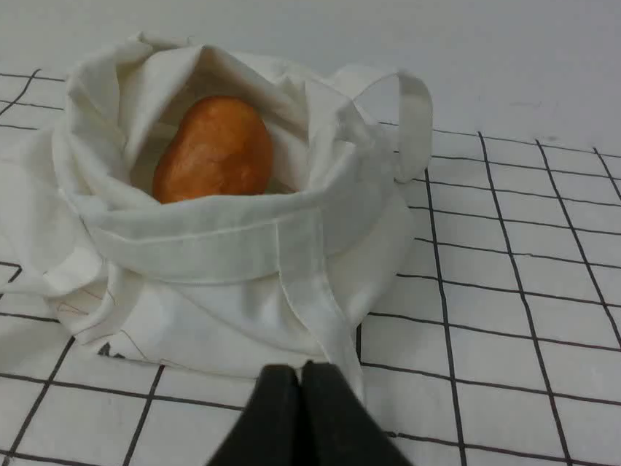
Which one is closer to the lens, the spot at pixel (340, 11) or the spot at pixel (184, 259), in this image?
The spot at pixel (184, 259)
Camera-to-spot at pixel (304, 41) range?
55.5 centimetres
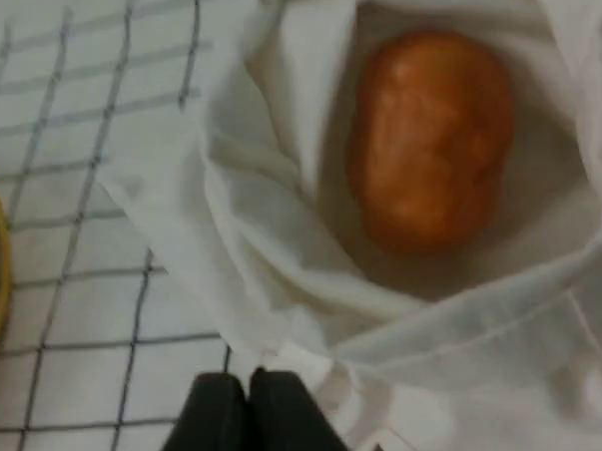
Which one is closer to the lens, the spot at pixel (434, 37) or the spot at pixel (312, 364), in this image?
The spot at pixel (312, 364)
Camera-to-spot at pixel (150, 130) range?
49.7 centimetres
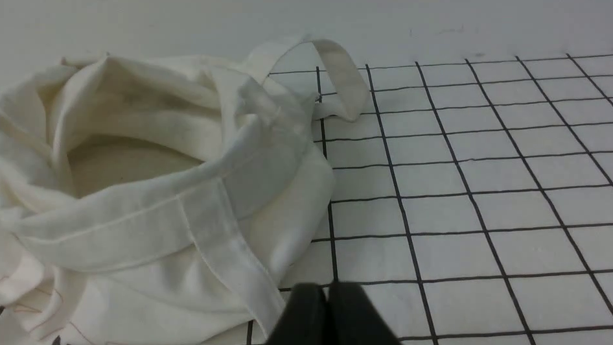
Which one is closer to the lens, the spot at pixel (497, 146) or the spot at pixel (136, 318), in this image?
The spot at pixel (136, 318)
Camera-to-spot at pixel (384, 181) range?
42.1 centimetres
